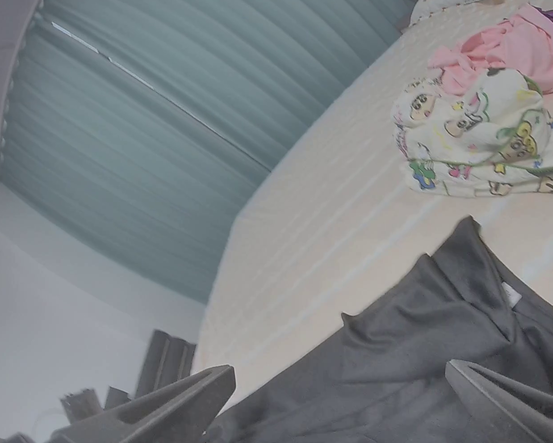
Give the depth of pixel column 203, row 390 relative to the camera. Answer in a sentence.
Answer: It's 0.07 metres away.
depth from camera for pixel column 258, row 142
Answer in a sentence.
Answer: Pixel column 258, row 142 sits about 1.64 metres away.
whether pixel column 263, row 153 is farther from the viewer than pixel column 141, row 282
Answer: no
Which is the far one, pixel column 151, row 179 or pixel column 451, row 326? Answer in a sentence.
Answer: Pixel column 151, row 179 is the farther one.
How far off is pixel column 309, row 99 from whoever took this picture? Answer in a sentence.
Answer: I'd say 1.47 metres.
